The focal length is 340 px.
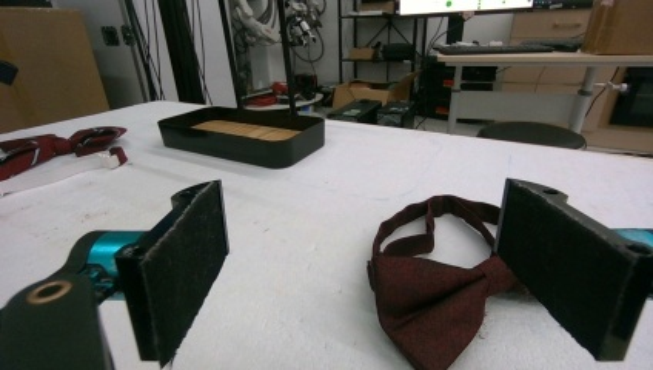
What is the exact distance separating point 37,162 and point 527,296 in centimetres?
48.7

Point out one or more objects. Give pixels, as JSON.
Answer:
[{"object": "plain dark-red bow tie", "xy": [439, 296]}]

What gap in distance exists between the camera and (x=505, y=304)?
17.4 cm

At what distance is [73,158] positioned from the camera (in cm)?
39.7

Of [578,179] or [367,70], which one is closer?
[578,179]

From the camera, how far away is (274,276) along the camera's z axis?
19.9cm

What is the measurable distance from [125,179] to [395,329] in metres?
0.306

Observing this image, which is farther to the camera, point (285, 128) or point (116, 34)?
point (116, 34)

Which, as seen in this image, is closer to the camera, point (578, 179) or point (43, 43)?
point (578, 179)

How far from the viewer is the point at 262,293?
0.187 m

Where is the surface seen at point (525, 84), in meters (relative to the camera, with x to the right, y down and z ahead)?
(1.258, -0.637, 2.083)

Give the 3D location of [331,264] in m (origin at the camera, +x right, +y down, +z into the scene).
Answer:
(0.004, 0.049, 0.208)

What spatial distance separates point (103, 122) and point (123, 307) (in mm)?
480

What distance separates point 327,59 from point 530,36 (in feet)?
6.143

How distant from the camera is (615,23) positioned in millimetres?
1118

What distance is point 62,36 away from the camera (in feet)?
5.476

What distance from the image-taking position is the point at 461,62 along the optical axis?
4.276ft

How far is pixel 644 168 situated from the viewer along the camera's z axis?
0.315 meters
